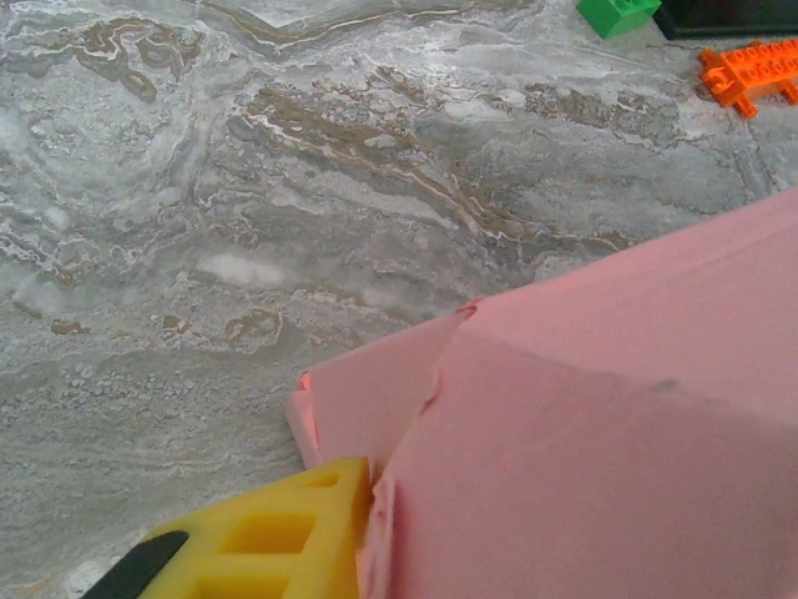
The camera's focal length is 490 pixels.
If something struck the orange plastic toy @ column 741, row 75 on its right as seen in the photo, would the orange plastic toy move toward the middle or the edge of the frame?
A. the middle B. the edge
A.
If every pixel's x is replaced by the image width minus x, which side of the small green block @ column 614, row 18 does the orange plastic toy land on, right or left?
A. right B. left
B.
